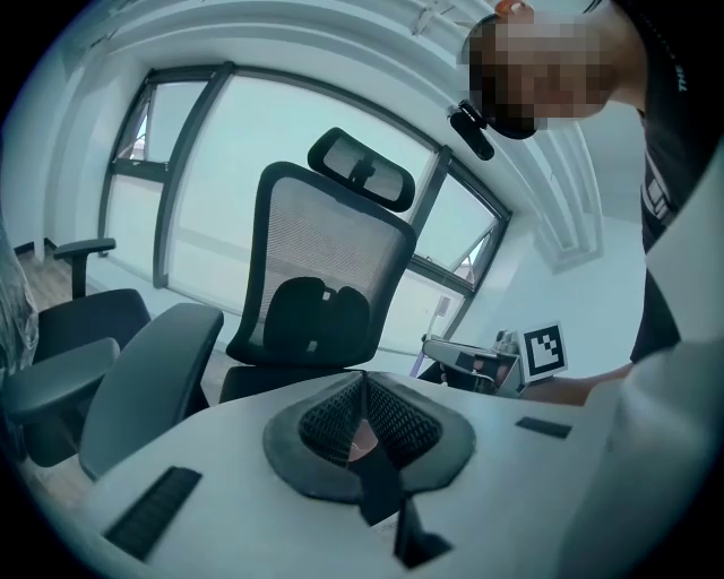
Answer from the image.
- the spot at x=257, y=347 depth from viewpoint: 41.8 cm.
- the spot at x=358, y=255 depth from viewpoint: 52.6 cm.
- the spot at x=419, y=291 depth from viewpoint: 140.8 cm.
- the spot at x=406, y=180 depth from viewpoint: 52.3 cm.
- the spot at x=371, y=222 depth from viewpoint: 54.1 cm.
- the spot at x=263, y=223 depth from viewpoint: 37.3 cm.
